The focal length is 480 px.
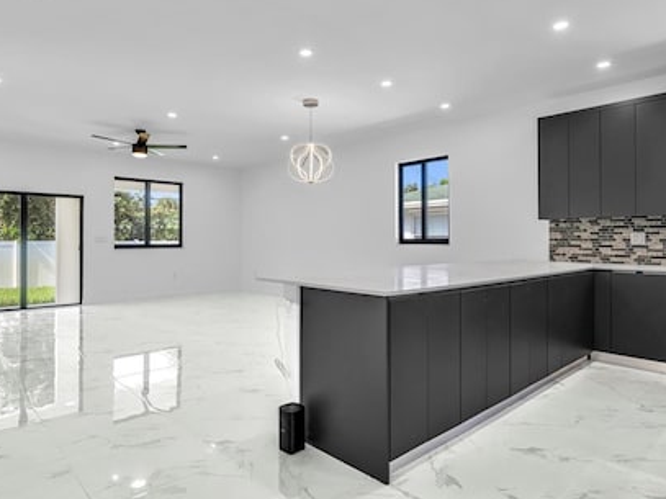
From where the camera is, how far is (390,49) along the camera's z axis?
13.4ft

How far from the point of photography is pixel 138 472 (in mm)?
2488

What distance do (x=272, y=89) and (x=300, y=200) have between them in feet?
13.7

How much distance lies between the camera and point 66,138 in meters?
7.47

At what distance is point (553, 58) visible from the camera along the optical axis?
428cm

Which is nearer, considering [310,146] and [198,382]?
[198,382]

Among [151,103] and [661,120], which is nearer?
[661,120]

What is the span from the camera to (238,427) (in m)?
3.09

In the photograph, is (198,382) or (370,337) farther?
(198,382)

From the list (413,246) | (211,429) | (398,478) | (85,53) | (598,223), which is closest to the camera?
(398,478)

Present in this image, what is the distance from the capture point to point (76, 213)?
8.61 m

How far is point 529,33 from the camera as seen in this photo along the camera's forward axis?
3.76 metres

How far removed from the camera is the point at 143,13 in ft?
11.0

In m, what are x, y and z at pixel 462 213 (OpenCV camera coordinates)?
(1.71, -0.49, 6.46)

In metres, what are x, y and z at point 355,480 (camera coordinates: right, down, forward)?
(0.11, 1.15, 2.46)

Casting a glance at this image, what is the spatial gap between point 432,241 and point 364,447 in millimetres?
4742

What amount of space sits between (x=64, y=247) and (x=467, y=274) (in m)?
7.71

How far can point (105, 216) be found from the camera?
8.82m

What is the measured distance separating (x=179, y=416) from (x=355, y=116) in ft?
14.4

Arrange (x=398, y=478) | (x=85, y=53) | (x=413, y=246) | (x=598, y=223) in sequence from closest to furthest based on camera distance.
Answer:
(x=398, y=478) < (x=85, y=53) < (x=598, y=223) < (x=413, y=246)

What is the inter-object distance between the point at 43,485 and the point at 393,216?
5864mm

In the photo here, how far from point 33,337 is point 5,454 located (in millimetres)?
3654

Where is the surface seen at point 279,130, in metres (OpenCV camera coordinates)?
(-0.81, -1.77, 7.03)
